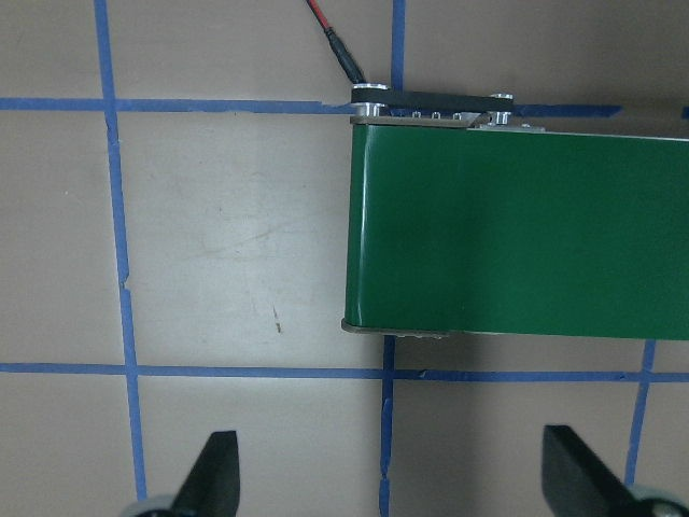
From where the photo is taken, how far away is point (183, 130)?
1.377 ft

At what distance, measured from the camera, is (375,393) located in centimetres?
47.4

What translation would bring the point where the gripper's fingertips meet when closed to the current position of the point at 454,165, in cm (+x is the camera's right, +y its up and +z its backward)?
(6.4, 12.5, -19.6)

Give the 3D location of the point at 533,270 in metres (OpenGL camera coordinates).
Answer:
(0.139, -0.008, -0.373)

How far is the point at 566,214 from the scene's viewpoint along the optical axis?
0.37 m

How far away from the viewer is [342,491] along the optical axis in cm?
49.7

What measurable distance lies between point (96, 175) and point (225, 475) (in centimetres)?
37.3

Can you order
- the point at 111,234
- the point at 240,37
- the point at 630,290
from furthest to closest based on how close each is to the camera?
the point at 111,234
the point at 240,37
the point at 630,290

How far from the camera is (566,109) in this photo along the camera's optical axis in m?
0.42

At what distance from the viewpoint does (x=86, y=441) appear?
486mm

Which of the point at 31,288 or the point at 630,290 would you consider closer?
the point at 630,290

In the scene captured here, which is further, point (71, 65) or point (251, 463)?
point (251, 463)

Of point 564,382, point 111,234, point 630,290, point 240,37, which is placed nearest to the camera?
point 630,290

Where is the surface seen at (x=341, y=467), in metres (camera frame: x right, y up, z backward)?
(-0.005, -0.204, -0.491)

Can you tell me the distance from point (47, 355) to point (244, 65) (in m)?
0.32

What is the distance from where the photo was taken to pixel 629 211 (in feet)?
1.20

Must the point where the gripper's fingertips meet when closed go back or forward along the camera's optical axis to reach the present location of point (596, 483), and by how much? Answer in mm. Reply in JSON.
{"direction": "back", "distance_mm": 47}

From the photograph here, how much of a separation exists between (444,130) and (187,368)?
0.31 metres

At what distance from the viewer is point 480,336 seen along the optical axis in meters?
0.46

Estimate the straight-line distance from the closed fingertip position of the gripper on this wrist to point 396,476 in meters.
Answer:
0.37

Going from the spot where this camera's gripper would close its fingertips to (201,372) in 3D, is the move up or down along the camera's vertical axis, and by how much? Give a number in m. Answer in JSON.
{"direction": "down", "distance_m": 0.048}

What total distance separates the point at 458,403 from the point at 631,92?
311 millimetres

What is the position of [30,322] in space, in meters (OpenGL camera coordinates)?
(-0.292, -0.057, -0.459)

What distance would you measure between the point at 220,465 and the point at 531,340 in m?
0.39

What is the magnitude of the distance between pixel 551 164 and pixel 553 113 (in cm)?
8.4

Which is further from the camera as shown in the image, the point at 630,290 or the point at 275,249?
the point at 275,249

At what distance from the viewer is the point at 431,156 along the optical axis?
35.4cm
